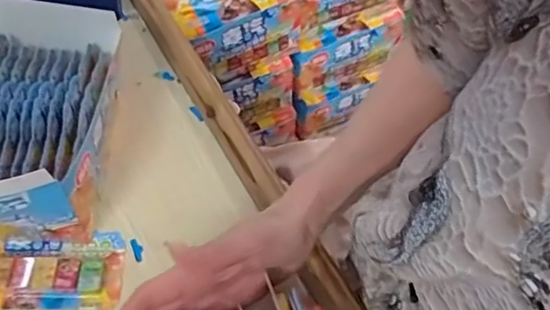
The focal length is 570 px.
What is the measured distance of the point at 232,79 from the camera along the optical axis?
2.230 feet

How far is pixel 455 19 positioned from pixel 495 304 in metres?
0.150

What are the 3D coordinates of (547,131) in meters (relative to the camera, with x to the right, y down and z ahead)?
(0.090, -0.008, 0.198)

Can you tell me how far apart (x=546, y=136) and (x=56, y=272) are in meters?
0.343

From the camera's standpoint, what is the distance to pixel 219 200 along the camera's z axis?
46.3 cm

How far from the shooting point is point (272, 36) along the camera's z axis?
2.175 feet

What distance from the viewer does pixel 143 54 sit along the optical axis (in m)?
0.550

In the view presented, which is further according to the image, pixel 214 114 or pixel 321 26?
pixel 321 26

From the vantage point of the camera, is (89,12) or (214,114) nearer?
(89,12)

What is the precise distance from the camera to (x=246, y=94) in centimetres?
70.2

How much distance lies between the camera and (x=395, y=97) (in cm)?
40.2

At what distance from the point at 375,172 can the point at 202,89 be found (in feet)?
0.629

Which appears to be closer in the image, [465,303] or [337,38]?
[465,303]

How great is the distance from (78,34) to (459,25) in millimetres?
296

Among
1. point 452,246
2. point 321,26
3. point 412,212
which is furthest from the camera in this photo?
point 321,26

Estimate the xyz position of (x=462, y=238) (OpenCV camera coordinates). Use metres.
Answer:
(0.077, 0.035, 0.241)

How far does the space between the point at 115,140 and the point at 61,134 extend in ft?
0.298

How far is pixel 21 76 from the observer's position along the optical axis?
0.422 meters

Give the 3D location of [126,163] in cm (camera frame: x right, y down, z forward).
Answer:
(-13.1, 0.8, 48.8)

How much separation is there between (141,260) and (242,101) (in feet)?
1.055

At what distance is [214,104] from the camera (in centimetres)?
50.4

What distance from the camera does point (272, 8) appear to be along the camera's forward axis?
24.93 inches

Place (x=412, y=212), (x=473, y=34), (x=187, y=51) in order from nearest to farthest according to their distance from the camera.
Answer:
(x=412, y=212), (x=473, y=34), (x=187, y=51)
